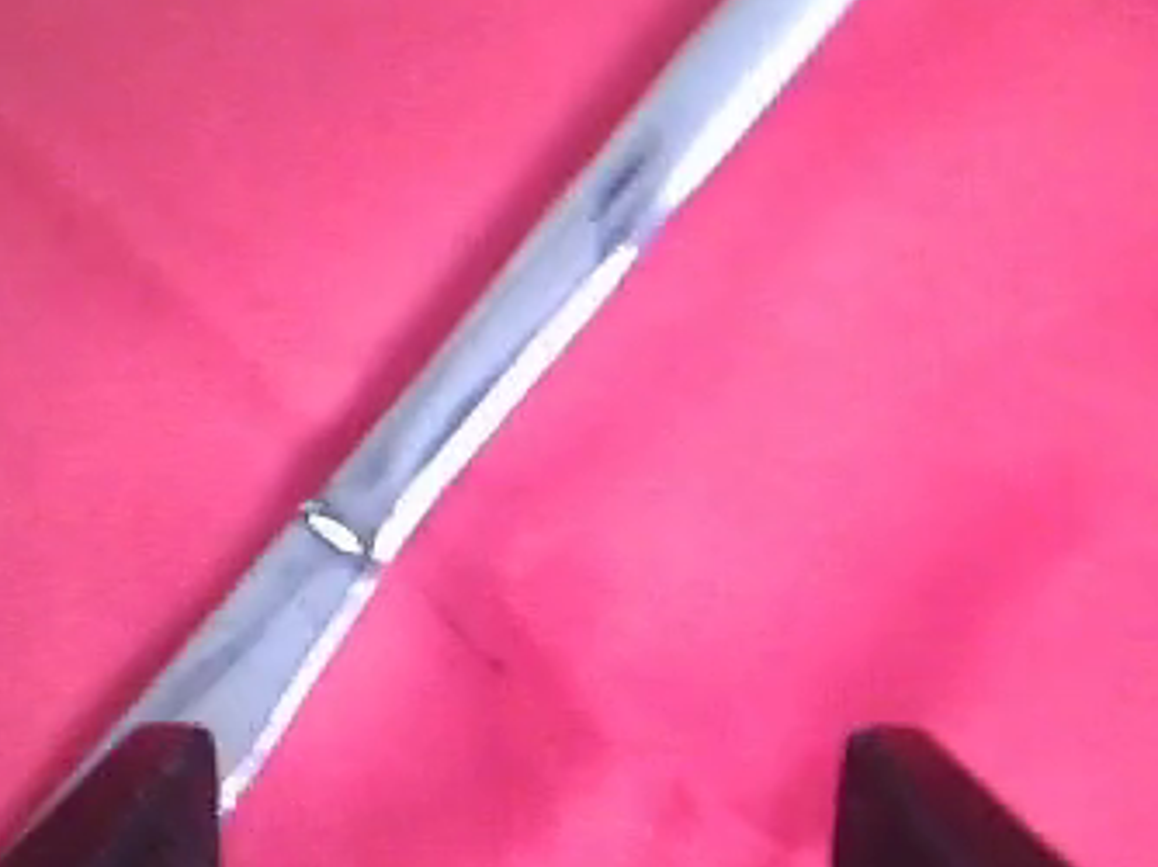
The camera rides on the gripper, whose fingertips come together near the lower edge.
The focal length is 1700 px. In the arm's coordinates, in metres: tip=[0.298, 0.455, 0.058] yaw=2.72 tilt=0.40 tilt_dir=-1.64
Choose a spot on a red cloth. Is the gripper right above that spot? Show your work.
Red cloth: at (8, 53)
Going straight down, the gripper lands at: (613, 700)
Gap right in the image ≈ -0.072 m
Gap up in the image ≈ 0.073 m
Image right, in the arm's axes = (cos(yaw), sin(yaw)) = (cos(2.72), sin(2.72)) = (-0.912, 0.409)
Image up, in the arm's axes = (-sin(yaw), cos(yaw)) = (-0.409, -0.912)
Move = gap right · image right + gap up · image up = -0.072 · (-0.912, 0.409) + 0.073 · (-0.409, -0.912) = (0.036, -0.096) m
New position = tip + move = (0.298, 0.455) + (0.036, -0.096) = (0.334, 0.359) m
Length of the move = √(0.036² + (-0.096)²) = 0.103 m
Lined up (within 0.02 m)? 0.103 ≥ 0.02, so no
